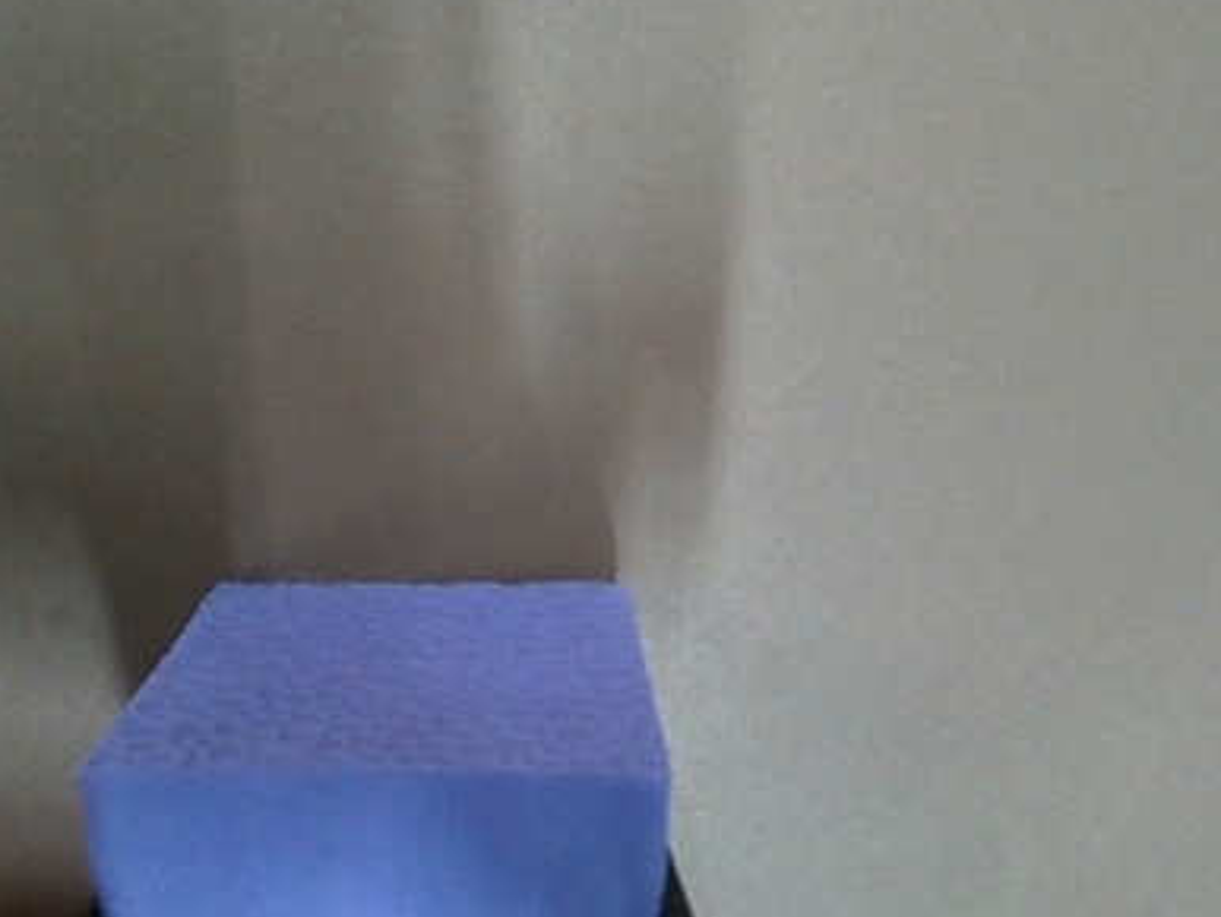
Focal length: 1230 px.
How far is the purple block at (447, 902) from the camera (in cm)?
12.4
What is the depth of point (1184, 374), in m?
0.174
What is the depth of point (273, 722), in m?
0.128
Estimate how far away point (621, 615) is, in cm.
16.2
